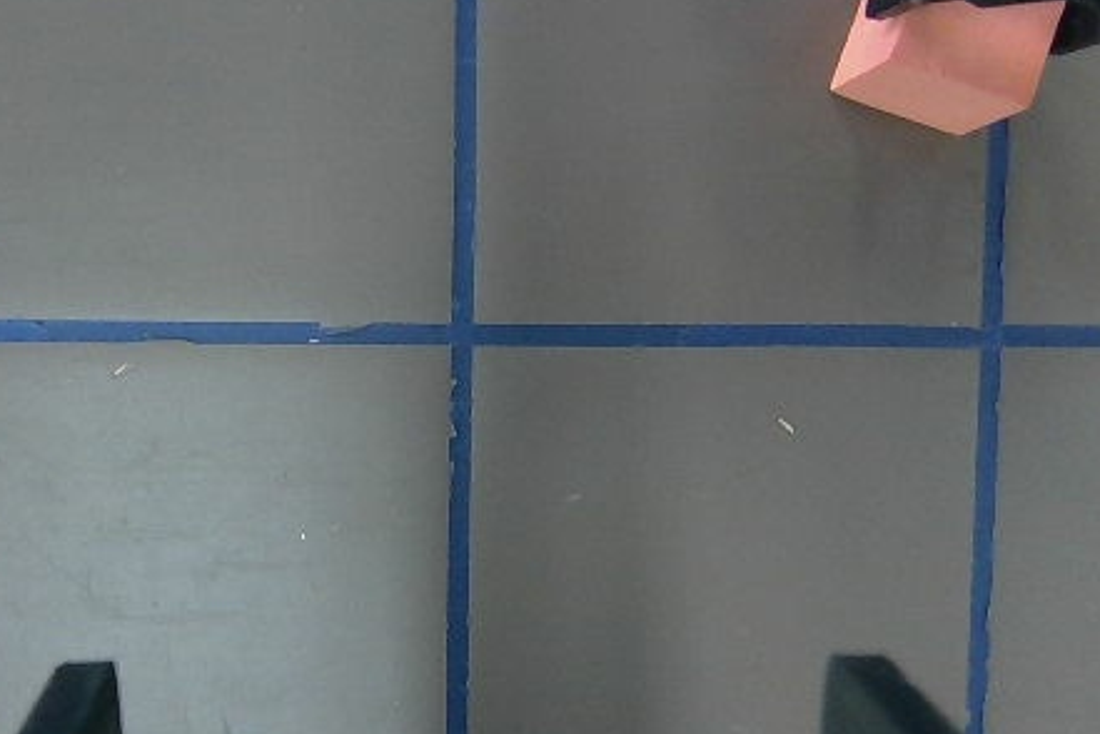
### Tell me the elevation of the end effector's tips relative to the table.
I'd estimate 14.5 inches.

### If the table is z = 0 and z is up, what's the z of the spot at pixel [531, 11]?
Its height is 0.0 inches.

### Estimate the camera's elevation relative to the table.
It's 20.7 inches up.

